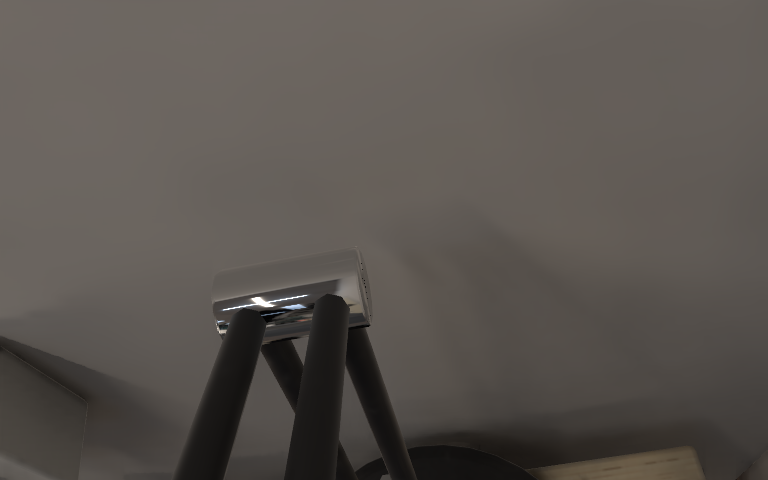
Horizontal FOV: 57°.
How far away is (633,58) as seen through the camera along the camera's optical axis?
0.180 meters

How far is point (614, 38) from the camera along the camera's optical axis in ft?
0.569

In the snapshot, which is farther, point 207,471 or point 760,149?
point 760,149

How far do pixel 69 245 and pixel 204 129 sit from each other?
0.071 m

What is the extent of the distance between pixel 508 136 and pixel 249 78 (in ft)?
0.243

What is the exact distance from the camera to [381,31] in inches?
6.46

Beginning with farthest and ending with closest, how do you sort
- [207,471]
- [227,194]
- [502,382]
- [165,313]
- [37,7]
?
[502,382] > [165,313] > [227,194] > [37,7] > [207,471]

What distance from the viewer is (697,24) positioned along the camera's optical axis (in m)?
0.172

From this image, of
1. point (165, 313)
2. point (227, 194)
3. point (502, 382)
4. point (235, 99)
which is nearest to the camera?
point (235, 99)

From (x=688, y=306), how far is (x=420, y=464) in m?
0.166

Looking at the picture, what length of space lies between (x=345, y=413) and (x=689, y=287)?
184 millimetres

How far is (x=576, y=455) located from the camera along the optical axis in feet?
1.641

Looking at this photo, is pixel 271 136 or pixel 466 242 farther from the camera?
pixel 466 242

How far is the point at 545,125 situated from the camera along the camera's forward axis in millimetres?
198

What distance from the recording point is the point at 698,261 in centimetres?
27.5

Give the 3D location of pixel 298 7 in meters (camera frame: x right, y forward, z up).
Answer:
(-0.019, 0.156, 0.051)

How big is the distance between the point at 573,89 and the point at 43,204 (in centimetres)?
15.2

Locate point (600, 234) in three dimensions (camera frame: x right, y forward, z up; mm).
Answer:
(76, 250, 2)

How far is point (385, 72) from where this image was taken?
6.89 inches

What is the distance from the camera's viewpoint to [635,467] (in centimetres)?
38.5

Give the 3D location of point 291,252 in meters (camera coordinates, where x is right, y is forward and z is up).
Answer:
(-0.031, 0.239, -0.004)

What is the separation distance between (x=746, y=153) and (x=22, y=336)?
10.30 inches

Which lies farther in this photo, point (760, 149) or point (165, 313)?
point (165, 313)
